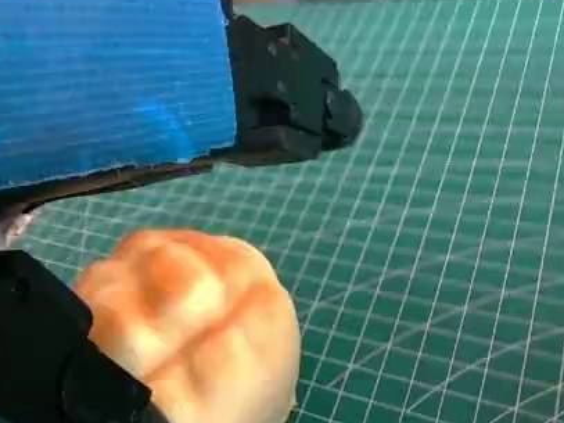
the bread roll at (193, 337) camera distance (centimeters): 14
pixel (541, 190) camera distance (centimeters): 21
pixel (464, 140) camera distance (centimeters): 23
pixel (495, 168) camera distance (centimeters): 22
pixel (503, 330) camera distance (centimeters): 17
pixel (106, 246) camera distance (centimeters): 24
